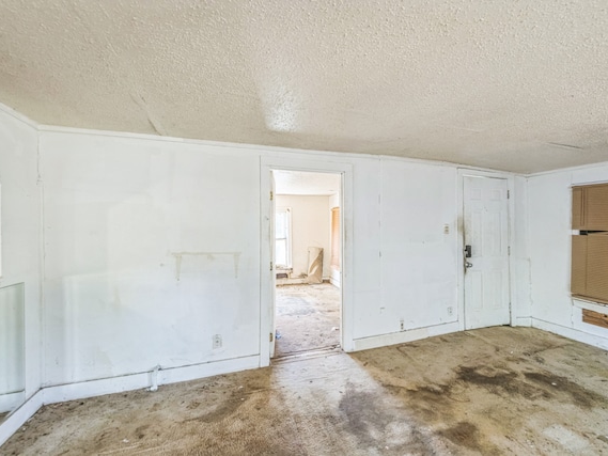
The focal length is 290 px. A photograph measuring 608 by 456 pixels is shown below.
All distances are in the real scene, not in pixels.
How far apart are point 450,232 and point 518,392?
1.93 m

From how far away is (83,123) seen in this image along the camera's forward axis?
2.41 meters

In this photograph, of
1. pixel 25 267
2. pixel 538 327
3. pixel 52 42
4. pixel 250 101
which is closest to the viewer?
pixel 52 42

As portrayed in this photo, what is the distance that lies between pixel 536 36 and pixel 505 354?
327 centimetres

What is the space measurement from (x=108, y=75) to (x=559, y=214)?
197 inches

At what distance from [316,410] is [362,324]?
129 centimetres

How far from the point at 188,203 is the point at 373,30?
2212 millimetres

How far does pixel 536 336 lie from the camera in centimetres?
369

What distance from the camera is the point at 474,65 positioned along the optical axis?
139cm

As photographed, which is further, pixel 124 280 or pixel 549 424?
pixel 124 280

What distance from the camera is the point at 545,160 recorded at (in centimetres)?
333

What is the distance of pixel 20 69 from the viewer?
5.21ft

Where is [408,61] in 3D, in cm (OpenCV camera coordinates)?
(50, -79, 138)

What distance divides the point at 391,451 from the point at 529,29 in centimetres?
234

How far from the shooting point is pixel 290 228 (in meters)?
7.57

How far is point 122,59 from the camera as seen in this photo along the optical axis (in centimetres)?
146

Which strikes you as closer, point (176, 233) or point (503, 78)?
point (503, 78)

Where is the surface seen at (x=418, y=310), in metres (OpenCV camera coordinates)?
(1.45, 1.04, 3.65)

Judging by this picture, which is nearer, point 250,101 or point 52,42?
point 52,42

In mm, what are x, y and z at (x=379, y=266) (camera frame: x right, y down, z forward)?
(917, 460, 3487)

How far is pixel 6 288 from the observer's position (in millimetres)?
2180

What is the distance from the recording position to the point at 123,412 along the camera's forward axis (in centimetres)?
234

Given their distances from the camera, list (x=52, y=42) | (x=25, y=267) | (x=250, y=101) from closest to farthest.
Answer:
(x=52, y=42)
(x=250, y=101)
(x=25, y=267)
